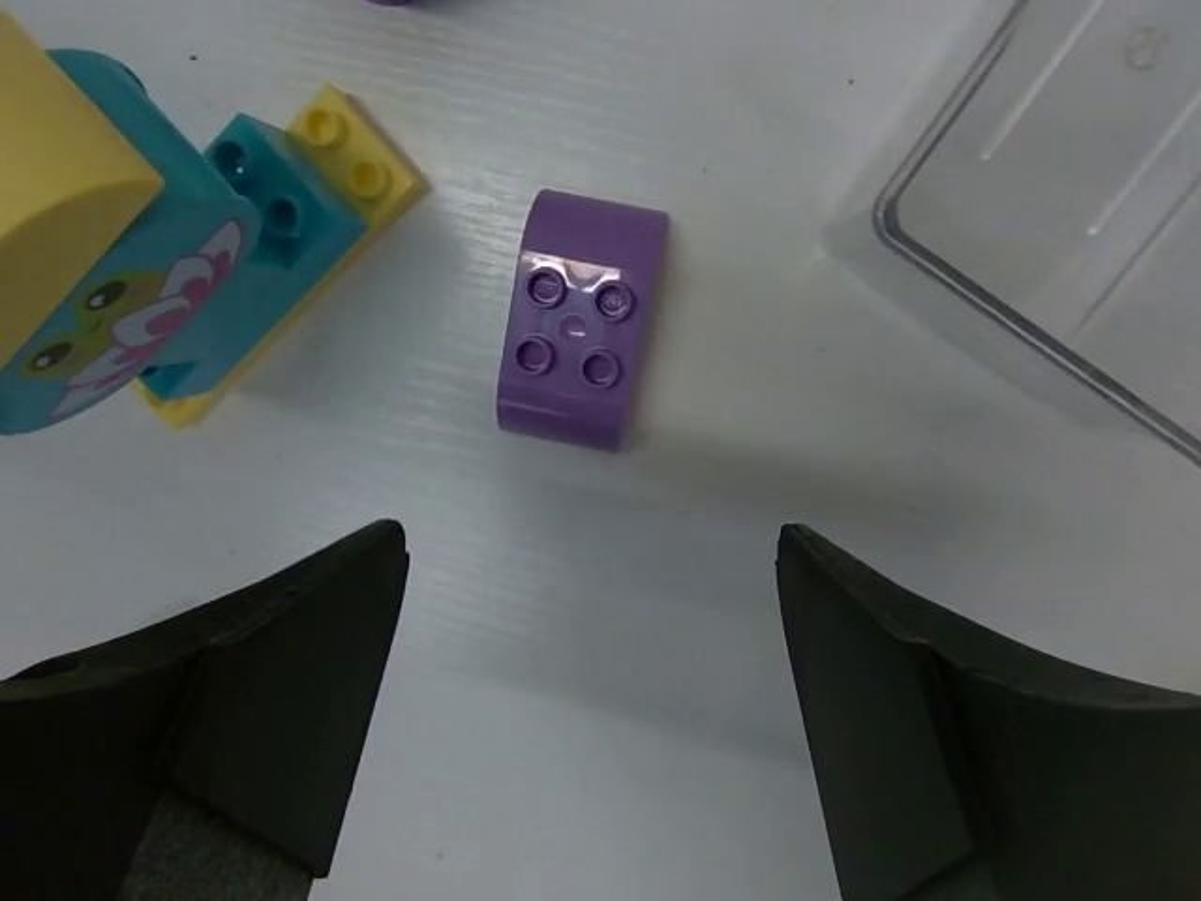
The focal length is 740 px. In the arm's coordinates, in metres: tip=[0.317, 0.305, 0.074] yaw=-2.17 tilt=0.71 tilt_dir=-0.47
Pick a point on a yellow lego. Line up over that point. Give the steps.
Yellow lego: at (77, 183)
Spot straight below the gripper: (618, 483)
Gap right in the image ≈ -0.062 m
Gap up in the image ≈ 0.062 m
Image right, in the arm's axes = (cos(yaw), sin(yaw)) = (cos(-2.17), sin(-2.17)) = (-0.564, -0.826)
Image up, in the arm's axes = (-sin(yaw), cos(yaw)) = (0.826, -0.564)
Move = gap right × image right + gap up × image up = -0.062 × (-0.564, -0.826) + 0.062 × (0.826, -0.564) = (0.086, 0.016) m
Goal = tip + move = (0.317, 0.305) + (0.086, 0.016) = (0.403, 0.321) m
Length of the move = √(0.086² + 0.016²) = 0.087 m
Lined up already (within 0.02 m)? 0.087 ≥ 0.02, so no
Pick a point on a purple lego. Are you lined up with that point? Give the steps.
Purple lego: at (590, 258)
Spot straight below the gripper: (618, 483)
Gap right in the image ≈ -0.004 m
Gap up in the image ≈ 0.058 m
Image right, in the arm's axes = (cos(yaw), sin(yaw)) = (cos(-2.17), sin(-2.17)) = (-0.564, -0.826)
Image up, in the arm's axes = (-sin(yaw), cos(yaw)) = (0.826, -0.564)
Move = gap right × image right + gap up × image up = -0.004 × (-0.564, -0.826) + 0.058 × (0.826, -0.564) = (0.050, -0.029) m
Goal = tip + move = (0.317, 0.305) + (0.050, -0.029) = (0.367, 0.276) m
Length of the move = √(0.050² + (-0.029)²) = 0.058 m
Lined up (within 0.02 m)? 0.058 ≥ 0.02, so no
